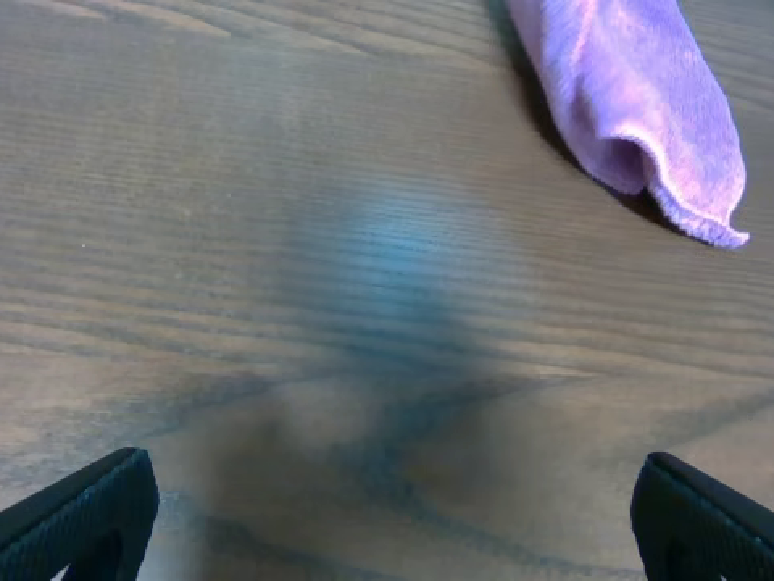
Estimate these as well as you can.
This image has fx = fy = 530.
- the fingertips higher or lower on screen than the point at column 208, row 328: lower
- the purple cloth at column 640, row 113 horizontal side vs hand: right
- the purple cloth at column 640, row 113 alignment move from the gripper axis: 5.0 inches to the right, then 1.5 inches up
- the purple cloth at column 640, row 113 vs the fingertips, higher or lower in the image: higher
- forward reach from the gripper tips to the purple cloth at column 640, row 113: 8.0 inches
